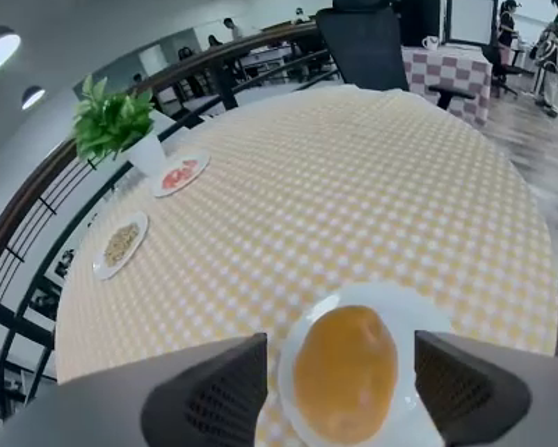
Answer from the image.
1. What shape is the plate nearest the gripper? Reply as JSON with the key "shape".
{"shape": "round"}
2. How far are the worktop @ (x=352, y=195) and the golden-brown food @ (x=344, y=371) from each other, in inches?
Close to 8.9 inches.
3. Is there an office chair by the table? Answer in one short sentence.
Yes, there is a dark office chair at the far side of the table.
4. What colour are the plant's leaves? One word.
Green
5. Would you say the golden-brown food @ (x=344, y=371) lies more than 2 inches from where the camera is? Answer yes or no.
yes
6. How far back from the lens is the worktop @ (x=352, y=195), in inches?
Depth: 11.0 inches.
